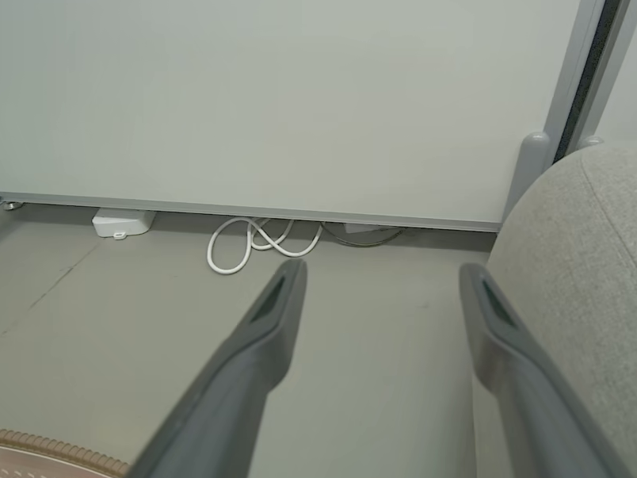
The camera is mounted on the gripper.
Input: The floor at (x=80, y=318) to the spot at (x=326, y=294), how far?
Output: ~0.372 m
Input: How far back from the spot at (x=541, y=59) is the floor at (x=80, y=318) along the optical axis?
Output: 0.177 m more distance.
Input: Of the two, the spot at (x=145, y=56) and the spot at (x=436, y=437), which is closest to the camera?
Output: I'd say the spot at (x=436, y=437).
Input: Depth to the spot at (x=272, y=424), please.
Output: 0.477 m from the camera.
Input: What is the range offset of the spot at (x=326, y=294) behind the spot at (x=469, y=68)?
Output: The gap is 0.146 m.
